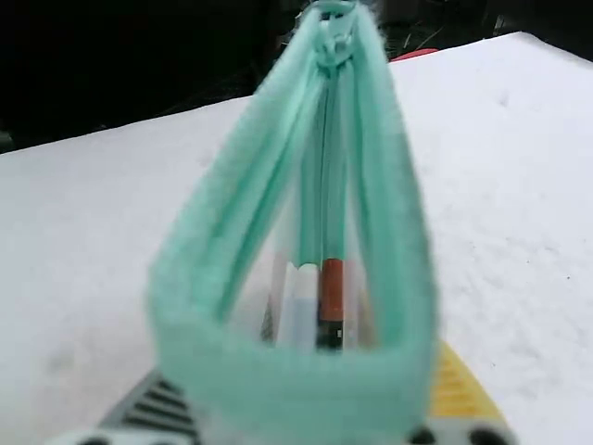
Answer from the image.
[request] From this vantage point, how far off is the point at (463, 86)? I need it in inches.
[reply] It's 21.4 in away.
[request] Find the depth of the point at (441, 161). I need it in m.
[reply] That's 0.428 m.
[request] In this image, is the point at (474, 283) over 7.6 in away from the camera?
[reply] yep
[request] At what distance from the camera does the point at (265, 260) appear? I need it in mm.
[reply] The point at (265, 260) sits about 332 mm away.
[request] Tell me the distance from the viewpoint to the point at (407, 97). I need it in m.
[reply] It's about 0.521 m away.
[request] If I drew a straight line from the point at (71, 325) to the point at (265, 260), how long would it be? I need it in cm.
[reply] Looks like 14.2 cm.
